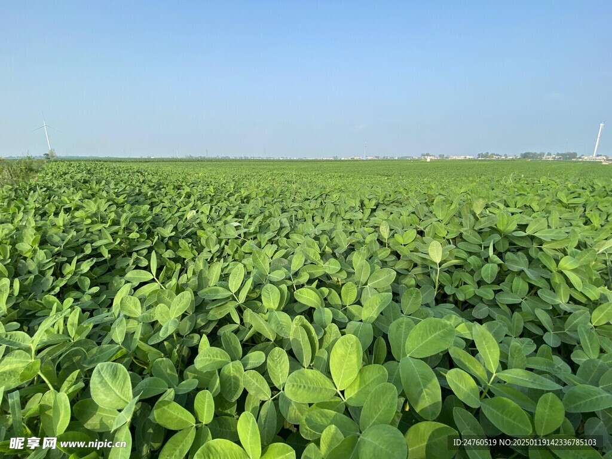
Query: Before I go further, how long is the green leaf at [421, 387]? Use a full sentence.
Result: The physical length of the green leaf at [421, 387] comes to roughly 0.055 m.
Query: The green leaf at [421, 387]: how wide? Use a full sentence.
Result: The physical width of the green leaf at [421, 387] comes out to 0.028 m.
